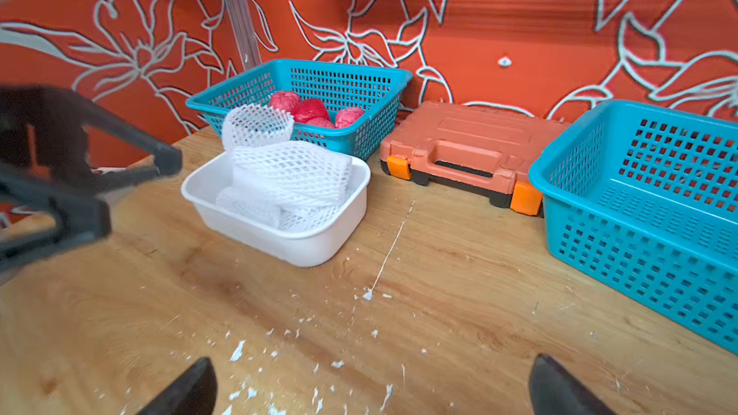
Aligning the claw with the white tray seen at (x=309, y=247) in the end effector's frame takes 77 mm to the left and 132 mm down.
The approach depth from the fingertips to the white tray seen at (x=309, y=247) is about 238 mm.
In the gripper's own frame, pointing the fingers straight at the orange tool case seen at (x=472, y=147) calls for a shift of 143 mm to the right and 75 mm down.
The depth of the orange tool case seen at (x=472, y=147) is 483 mm.
